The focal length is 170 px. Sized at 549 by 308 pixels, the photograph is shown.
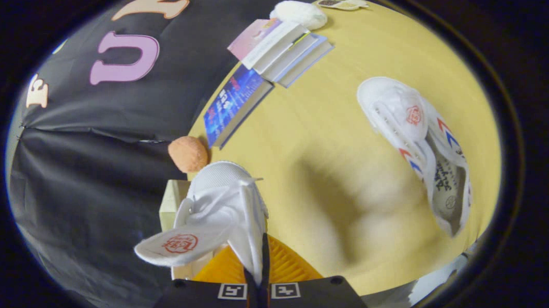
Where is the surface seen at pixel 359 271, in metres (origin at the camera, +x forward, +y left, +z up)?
(0.177, -0.142, -0.202)

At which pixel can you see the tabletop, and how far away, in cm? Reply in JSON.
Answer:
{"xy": [336, 151], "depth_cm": 26.2}

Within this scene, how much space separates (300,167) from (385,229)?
19.0 centimetres

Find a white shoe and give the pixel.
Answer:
(223,208)

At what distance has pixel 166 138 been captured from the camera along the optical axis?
0.796 m

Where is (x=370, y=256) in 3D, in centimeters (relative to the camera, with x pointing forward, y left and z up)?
(17.7, -15.2, -16.7)

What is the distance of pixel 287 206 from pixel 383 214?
0.572ft

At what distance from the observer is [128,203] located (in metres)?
0.497

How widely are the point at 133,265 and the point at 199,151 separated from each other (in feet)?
2.005

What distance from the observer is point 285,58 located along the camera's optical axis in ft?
0.966

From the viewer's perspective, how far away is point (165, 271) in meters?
0.413

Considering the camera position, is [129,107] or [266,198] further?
[129,107]

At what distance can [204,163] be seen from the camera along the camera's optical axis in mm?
512

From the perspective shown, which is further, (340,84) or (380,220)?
(340,84)

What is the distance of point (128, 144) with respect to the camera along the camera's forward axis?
2.109ft

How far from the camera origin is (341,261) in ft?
0.665

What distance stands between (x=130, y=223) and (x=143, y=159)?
1.256 feet

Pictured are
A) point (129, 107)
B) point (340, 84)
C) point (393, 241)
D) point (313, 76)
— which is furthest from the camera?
point (129, 107)

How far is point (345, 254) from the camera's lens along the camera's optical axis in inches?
8.02
